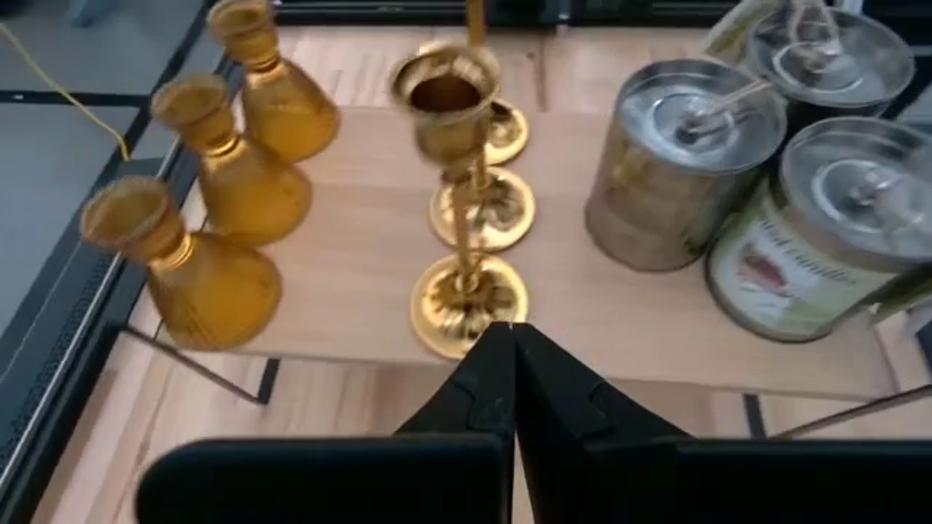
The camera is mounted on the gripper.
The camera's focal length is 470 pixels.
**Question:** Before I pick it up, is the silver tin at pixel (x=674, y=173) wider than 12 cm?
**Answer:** no

